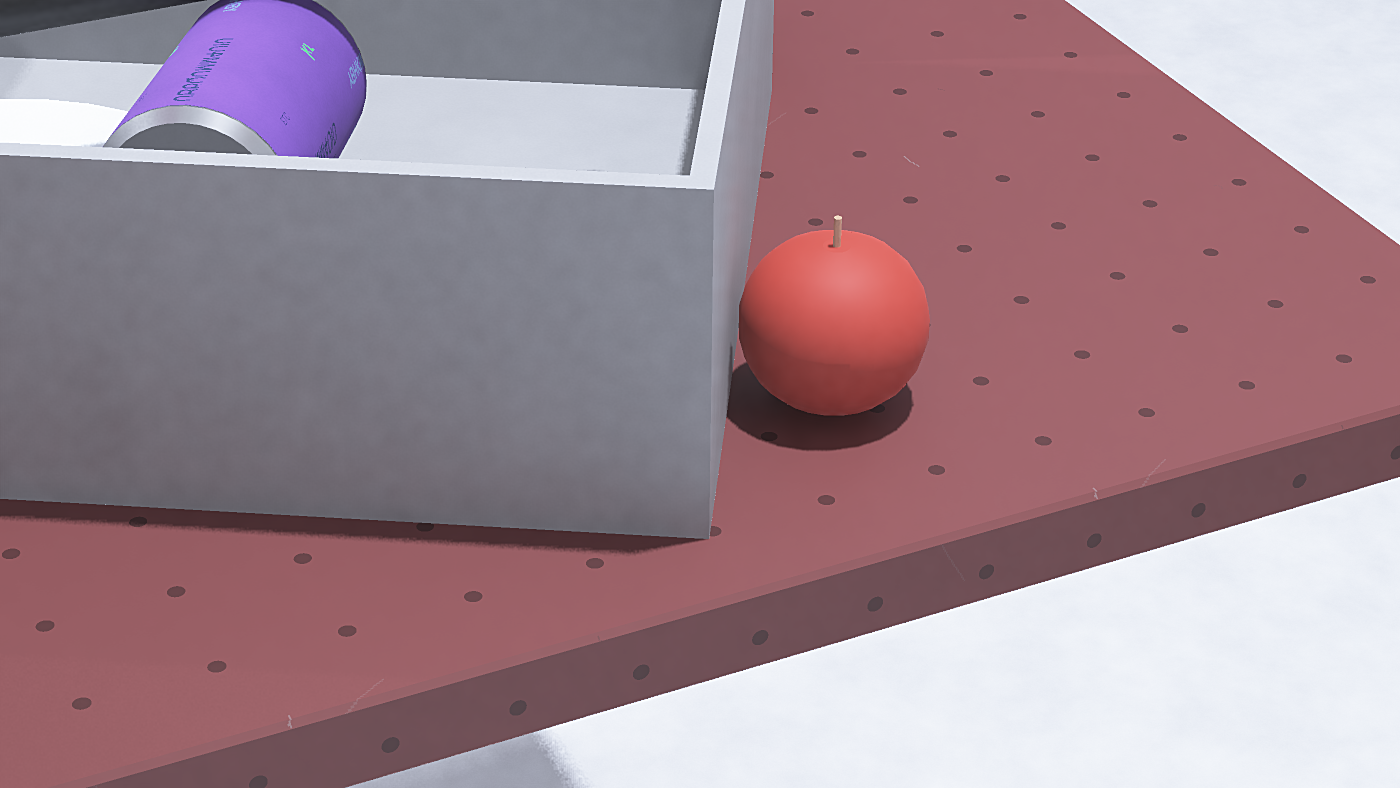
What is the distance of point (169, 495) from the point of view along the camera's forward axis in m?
0.872

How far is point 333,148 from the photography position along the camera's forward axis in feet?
3.127

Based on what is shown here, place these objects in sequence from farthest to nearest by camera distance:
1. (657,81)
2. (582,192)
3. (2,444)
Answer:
(657,81) > (2,444) > (582,192)

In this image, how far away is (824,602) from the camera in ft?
2.809

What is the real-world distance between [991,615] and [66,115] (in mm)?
1138

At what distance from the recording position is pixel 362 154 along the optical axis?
106.2 cm

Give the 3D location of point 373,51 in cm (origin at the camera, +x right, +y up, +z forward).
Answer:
(-12.7, 13.3, 111.2)

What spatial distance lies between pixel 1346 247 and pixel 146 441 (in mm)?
431

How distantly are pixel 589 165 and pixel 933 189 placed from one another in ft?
0.417

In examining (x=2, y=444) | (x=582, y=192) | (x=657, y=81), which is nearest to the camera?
(x=582, y=192)

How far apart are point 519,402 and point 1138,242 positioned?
0.914 feet

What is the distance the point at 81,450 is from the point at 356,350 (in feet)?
0.314

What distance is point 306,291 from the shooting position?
828 mm

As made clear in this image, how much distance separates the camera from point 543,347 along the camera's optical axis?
83.1 centimetres

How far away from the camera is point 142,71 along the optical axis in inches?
44.00

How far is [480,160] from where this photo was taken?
1.058 meters

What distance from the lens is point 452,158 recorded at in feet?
3.476

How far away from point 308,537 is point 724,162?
16.9 cm

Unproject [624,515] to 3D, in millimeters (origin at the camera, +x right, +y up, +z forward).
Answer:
(-23, -37, 861)

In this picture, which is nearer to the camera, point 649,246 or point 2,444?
point 649,246

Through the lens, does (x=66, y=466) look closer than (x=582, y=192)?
No

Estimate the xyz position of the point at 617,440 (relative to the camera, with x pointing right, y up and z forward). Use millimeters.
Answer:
(-24, -14, 847)
